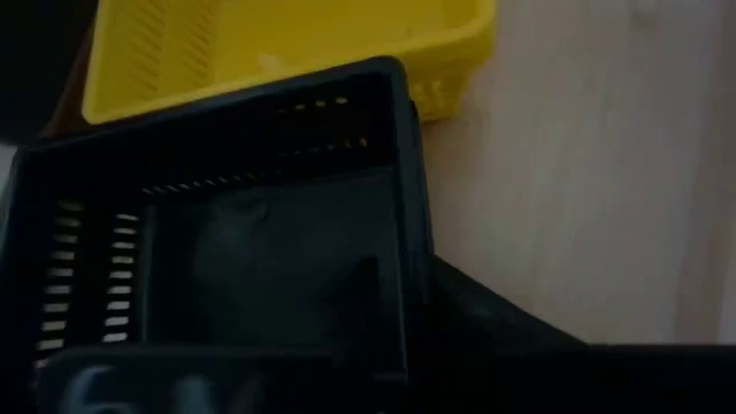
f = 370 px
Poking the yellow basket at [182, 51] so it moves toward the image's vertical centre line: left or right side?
left
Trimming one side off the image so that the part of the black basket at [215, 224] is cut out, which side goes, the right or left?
left
